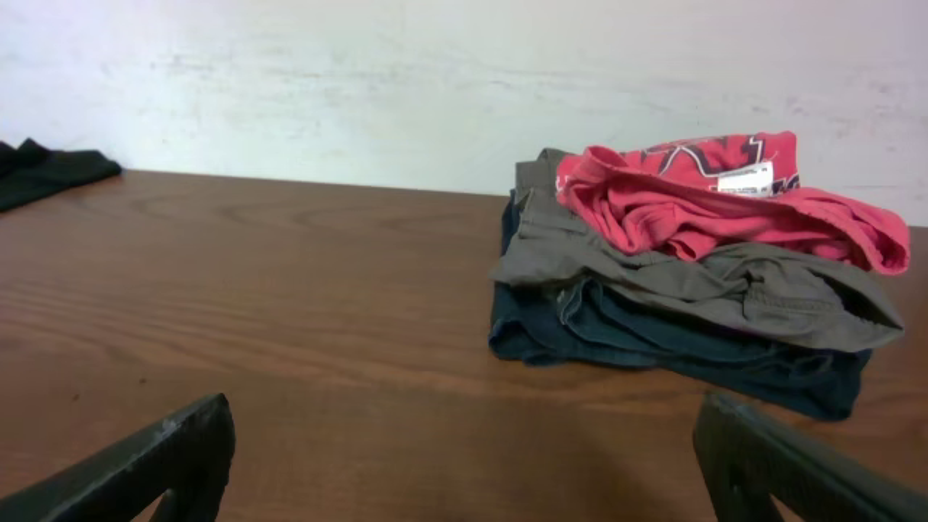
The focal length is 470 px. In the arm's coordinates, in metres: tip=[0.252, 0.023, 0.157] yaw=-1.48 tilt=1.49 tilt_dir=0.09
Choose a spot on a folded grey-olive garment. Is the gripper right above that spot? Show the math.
Folded grey-olive garment: pixel (682, 276)
Spot straight below the gripper: below the picture
Offset right in the picture ≈ 0.142 m
Offset up in the picture ≈ 0.193 m
Picture right, in the arm's axes = (cos(yaw), sin(yaw)) = (cos(-1.48), sin(-1.48)) = (0.091, -0.996)
Picture up, in the arm's axes = (-sin(yaw), cos(yaw)) = (0.996, 0.091)
Move = offset right * picture right + offset up * picture up = 0.142 * (0.091, -0.996) + 0.193 * (0.996, 0.091) = (0.205, -0.124) m
Target = tip + move = (0.252, 0.023) + (0.205, -0.124) = (0.457, -0.101) m
Length of the move = sqrt(0.205^2 + (-0.124)^2) = 0.240 m
Lined up (within 0.02 m)? 0.240 >= 0.02, so no
